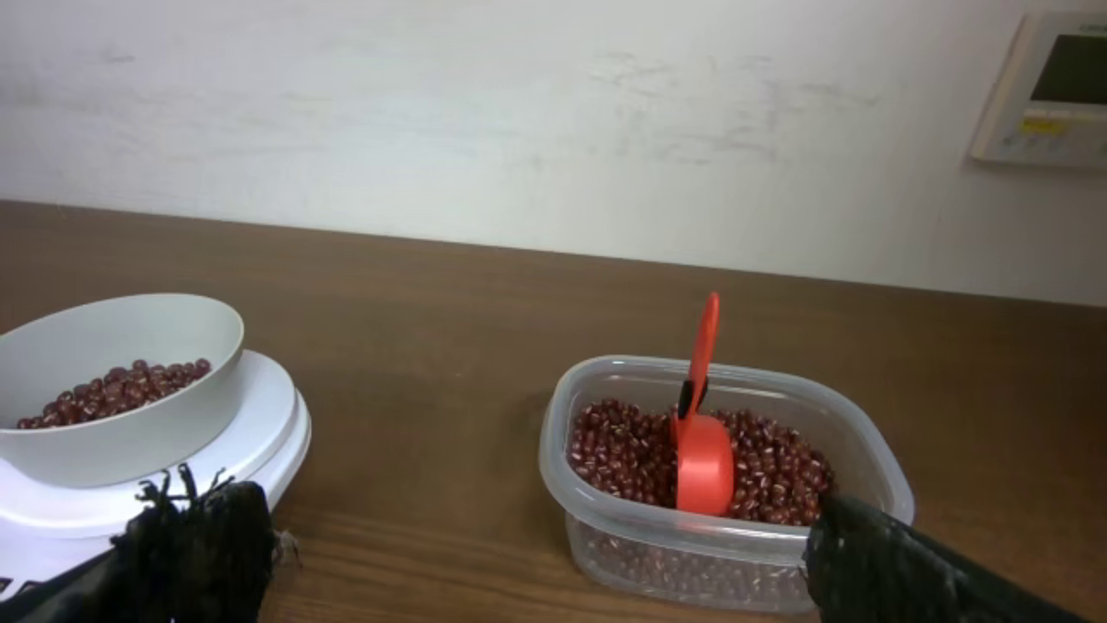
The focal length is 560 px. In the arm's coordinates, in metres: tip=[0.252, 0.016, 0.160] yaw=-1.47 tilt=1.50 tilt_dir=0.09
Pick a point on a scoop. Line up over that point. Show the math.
Scoop: at (704, 457)
Spot straight below the gripper: below the image
Offset right in the image ≈ 0.078 m
Offset up in the image ≈ 0.134 m
Image right, in the arm's axes = (cos(yaw), sin(yaw)) = (cos(-1.47), sin(-1.47)) = (0.101, -0.995)
Image up, in the arm's axes = (-sin(yaw), cos(yaw)) = (0.995, 0.101)
Move = offset right × image right + offset up × image up = 0.078 × (0.101, -0.995) + 0.134 × (0.995, 0.101) = (0.141, -0.064) m
Target = tip + move = (0.252, 0.016) + (0.141, -0.064) = (0.393, -0.048) m
Length of the move = √(0.141² + (-0.064)²) = 0.155 m
Already lined up (within 0.02 m)? 0.155 ≥ 0.02, so no
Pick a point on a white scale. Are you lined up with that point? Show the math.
White scale: at (59, 521)
Spot straight below the gripper: below the image
Offset right in the image ≈ -0.211 m
Offset up in the image ≈ 0.104 m
Image right, in the arm's axes = (cos(yaw), sin(yaw)) = (cos(-1.47), sin(-1.47)) = (0.101, -0.995)
Image up, in the arm's axes = (-sin(yaw), cos(yaw)) = (0.995, 0.101)
Move = offset right × image right + offset up × image up = -0.211 × (0.101, -0.995) + 0.104 × (0.995, 0.101) = (0.082, 0.220) m
Target = tip + move = (0.252, 0.016) + (0.082, 0.220) = (0.334, 0.236) m
Length of the move = √(0.082² + 0.220²) = 0.235 m
Lined up (within 0.02 m)? 0.235 ≥ 0.02, so no
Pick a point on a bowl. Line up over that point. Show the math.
Bowl: at (166, 329)
Spot straight below the gripper: below the image
Offset right in the image ≈ -0.222 m
Offset up in the image ≈ 0.216 m
Image right, in the arm's axes = (cos(yaw), sin(yaw)) = (cos(-1.47), sin(-1.47)) = (0.101, -0.995)
Image up, in the arm's axes = (-sin(yaw), cos(yaw)) = (0.995, 0.101)
Move = offset right × image right + offset up × image up = -0.222 × (0.101, -0.995) + 0.216 × (0.995, 0.101) = (0.192, 0.243) m
Target = tip + move = (0.252, 0.016) + (0.192, 0.243) = (0.444, 0.259) m
Length of the move = √(0.192² + 0.243²) = 0.310 m
Already lined up (within 0.02 m)? 0.310 ≥ 0.02, so no
